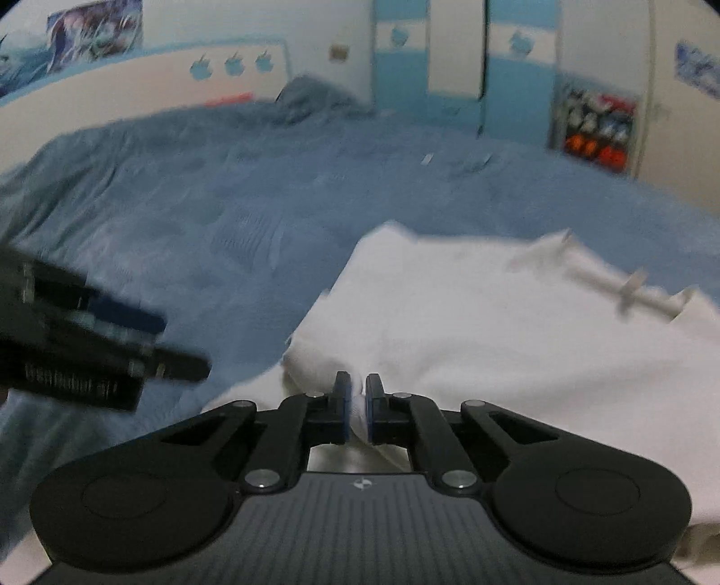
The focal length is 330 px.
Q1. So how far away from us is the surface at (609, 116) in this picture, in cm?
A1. 189.7 centimeters.

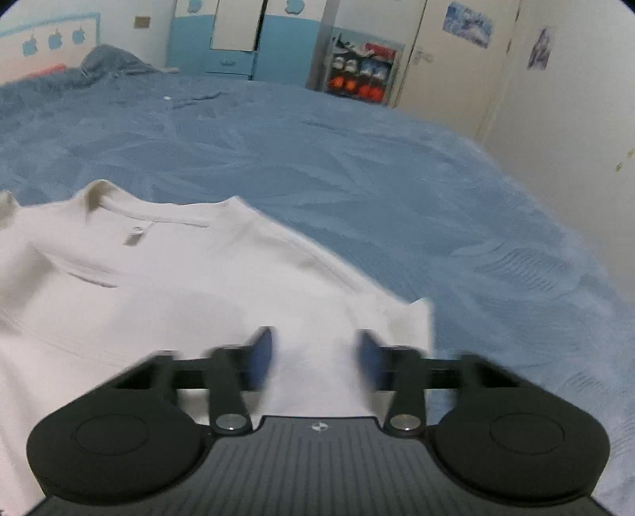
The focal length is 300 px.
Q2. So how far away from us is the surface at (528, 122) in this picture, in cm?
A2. 188.0 centimeters.

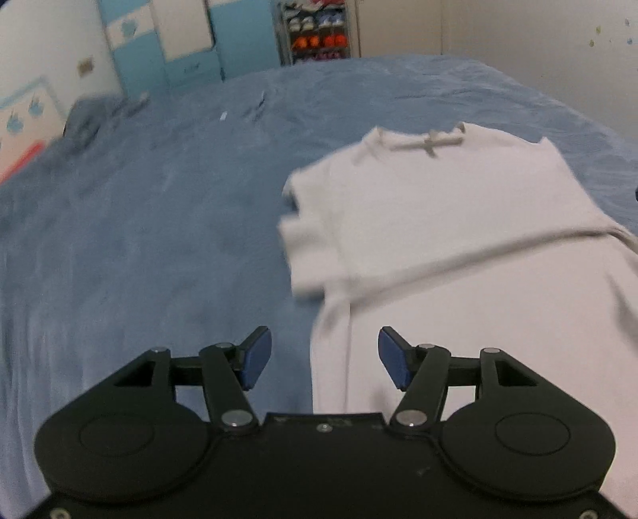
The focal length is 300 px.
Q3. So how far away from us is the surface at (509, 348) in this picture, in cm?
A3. 24.2 centimeters.

